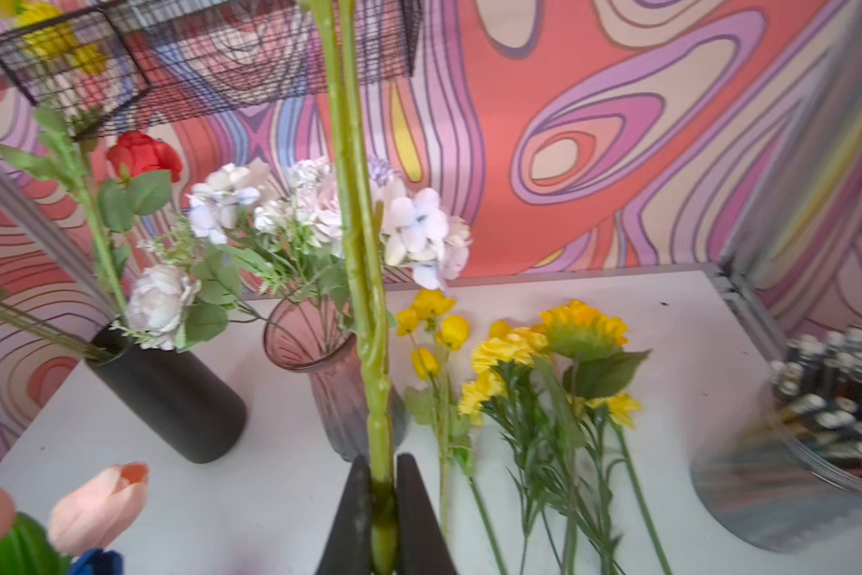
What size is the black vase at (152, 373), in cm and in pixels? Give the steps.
Real size ≈ 22.0 cm
Edges: (103, 328), (232, 446)
Size in the image = √((232 − 103)² + (446 − 328)²) = 175 px
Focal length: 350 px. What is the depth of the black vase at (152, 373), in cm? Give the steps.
Distance = focal length × real size / size in the image = 350 × 22.0 / 175 = 44.0 cm
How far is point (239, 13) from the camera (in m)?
0.43
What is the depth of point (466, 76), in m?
0.44
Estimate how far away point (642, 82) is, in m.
0.41
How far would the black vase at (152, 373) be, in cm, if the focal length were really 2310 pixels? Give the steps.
Distance = focal length × real size / size in the image = 2310 × 22.0 / 175 = 290.4 cm
